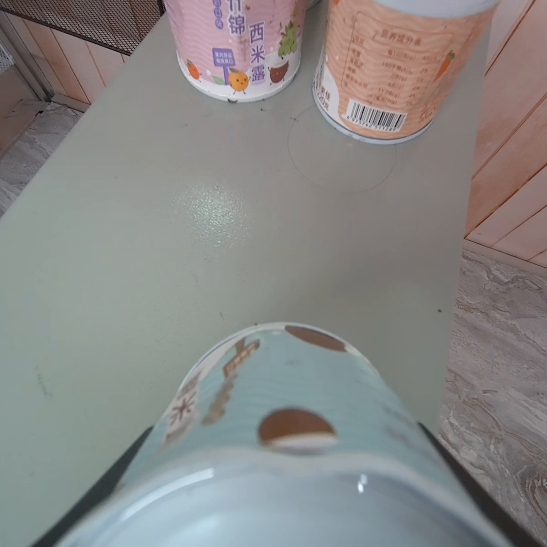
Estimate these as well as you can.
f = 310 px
Question: relative position of the pink-labelled can seen at x=236, y=38 wrt fingertips in gripper coords
Answer: 0.7 inches to the left; 4.5 inches up; 4.6 inches forward.

